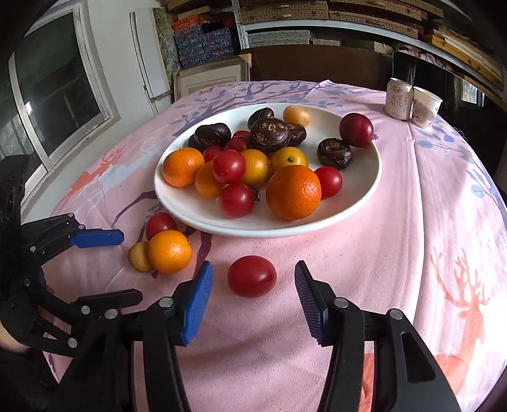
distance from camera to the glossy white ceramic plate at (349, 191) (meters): 0.163
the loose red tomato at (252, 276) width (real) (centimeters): 3.2
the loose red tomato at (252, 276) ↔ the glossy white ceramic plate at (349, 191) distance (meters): 0.116
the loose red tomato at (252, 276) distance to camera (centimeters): 11.9
